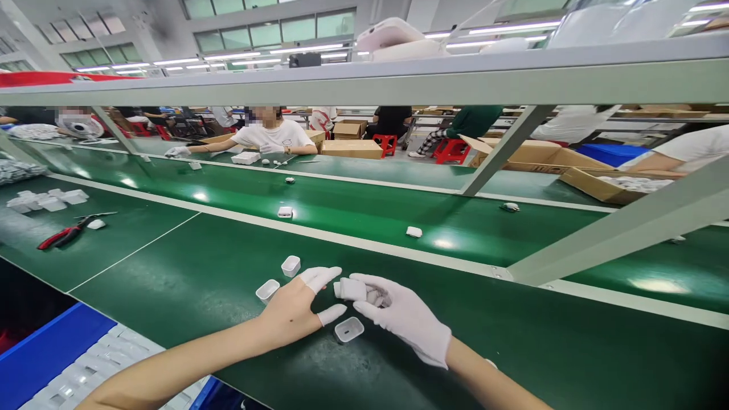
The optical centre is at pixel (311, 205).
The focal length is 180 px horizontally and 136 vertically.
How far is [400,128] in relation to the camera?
2692mm

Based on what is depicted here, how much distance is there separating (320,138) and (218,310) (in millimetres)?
1743

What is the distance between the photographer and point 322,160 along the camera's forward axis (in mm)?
1074

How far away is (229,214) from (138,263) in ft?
0.88

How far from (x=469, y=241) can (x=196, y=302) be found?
0.69m

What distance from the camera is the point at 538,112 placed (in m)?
0.48

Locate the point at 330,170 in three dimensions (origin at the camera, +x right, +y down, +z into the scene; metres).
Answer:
(0.098, -0.249, 0.958)

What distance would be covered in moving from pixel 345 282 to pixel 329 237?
0.776ft

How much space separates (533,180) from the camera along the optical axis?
0.85 meters

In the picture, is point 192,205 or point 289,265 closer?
point 289,265

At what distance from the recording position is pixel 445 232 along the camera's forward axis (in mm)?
524

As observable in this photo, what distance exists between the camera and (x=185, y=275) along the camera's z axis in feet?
1.36

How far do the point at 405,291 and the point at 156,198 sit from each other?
90.2cm

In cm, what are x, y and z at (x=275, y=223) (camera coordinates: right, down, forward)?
(-11.2, 7.3, 56.7)

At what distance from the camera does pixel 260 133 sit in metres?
1.22

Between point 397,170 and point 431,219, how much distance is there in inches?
21.07

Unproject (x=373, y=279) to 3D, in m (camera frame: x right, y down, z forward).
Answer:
(0.093, 0.147, 0.273)

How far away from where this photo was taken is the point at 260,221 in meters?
0.58

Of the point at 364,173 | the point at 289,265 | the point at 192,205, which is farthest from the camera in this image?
the point at 364,173

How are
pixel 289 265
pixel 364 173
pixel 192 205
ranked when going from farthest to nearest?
pixel 364 173
pixel 192 205
pixel 289 265

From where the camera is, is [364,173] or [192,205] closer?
[192,205]

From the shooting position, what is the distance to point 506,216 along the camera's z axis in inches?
23.59
